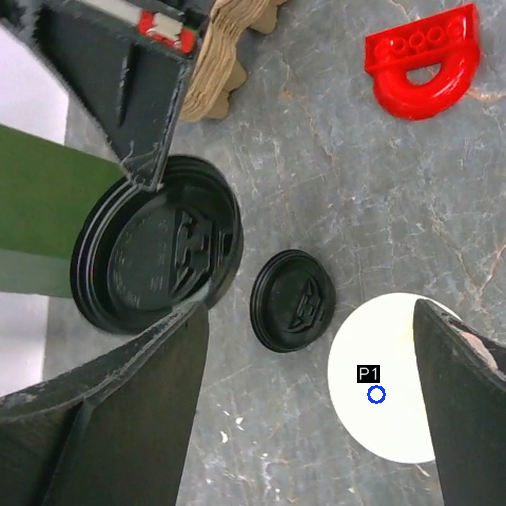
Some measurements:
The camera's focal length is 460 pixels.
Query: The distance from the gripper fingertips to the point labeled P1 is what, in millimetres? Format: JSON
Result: {"result_mm": 123}
